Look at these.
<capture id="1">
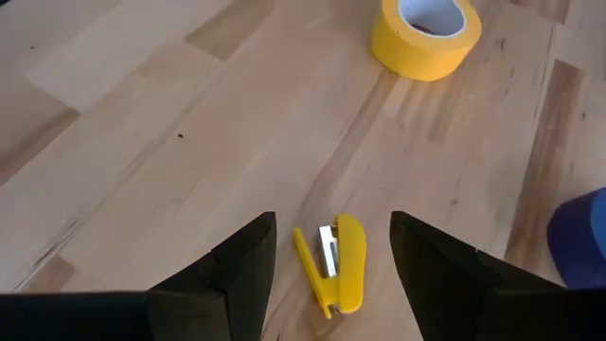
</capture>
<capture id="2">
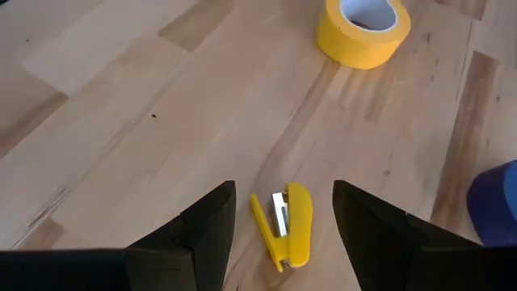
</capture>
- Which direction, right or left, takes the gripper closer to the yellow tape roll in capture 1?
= right
